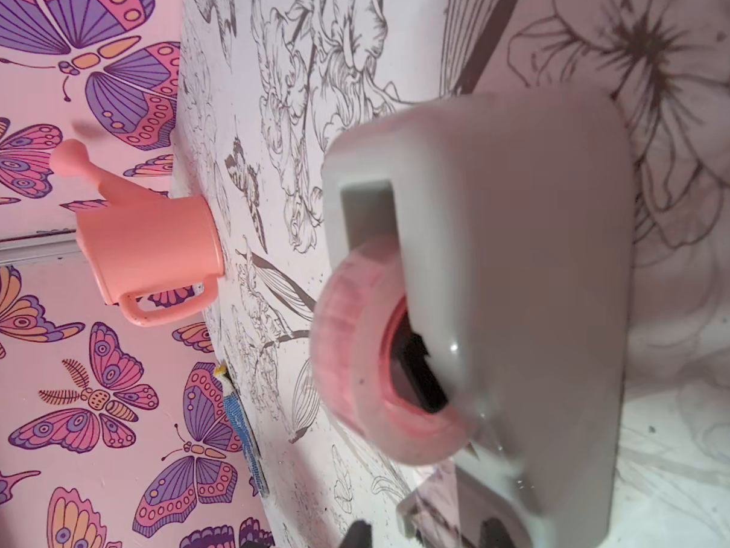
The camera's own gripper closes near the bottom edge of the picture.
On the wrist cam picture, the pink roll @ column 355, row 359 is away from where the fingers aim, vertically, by 0.046m up.
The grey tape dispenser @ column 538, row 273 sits 0.064m from the gripper's fingertips.
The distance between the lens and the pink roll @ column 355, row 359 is 0.077m.
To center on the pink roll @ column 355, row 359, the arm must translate left.
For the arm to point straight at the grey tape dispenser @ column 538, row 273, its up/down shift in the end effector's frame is 0.060m up.
